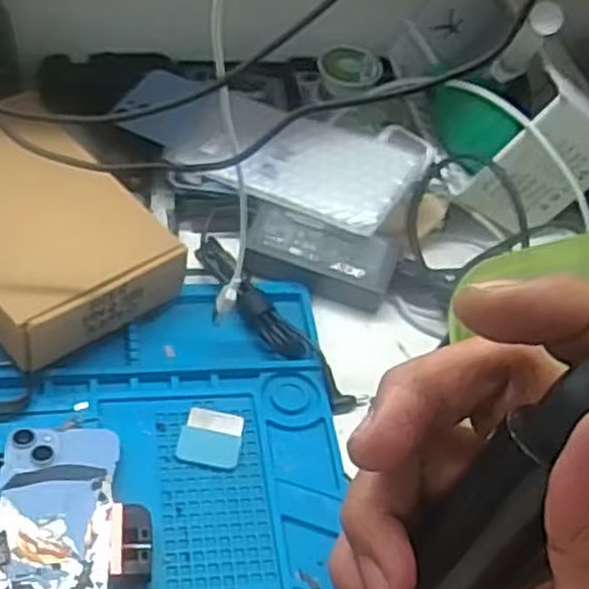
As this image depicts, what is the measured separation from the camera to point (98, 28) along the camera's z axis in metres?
0.659

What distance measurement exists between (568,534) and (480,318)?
54 millimetres

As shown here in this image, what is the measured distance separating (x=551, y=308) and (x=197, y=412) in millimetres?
328

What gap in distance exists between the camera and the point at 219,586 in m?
0.406

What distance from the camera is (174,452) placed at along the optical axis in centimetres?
45.9

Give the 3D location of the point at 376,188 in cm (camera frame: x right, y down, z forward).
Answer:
(5.5, -7.0, 56.0)

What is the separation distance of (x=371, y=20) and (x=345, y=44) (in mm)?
30

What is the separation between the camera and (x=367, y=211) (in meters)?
0.547

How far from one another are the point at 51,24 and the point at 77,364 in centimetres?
31.4

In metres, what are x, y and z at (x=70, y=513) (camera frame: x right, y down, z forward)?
(-0.127, 0.124, 0.400)

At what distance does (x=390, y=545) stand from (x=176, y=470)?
0.270 metres

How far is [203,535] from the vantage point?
42.6 centimetres

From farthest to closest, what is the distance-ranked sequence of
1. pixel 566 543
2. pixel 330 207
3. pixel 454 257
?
pixel 454 257 > pixel 330 207 > pixel 566 543

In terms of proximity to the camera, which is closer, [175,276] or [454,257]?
[175,276]

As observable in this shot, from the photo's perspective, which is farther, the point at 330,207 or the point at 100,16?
the point at 100,16

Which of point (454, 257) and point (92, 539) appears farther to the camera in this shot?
point (454, 257)

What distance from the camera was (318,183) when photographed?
0.566 meters

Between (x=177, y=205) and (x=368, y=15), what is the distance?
255mm

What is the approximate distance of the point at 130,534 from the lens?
39.7 cm

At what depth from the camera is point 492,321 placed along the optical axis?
0.617 ft

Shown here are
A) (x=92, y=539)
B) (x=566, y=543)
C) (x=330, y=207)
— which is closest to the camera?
(x=566, y=543)

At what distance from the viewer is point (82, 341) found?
479 millimetres

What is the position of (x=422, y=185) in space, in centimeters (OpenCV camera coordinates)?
(9.4, -7.6, 60.1)
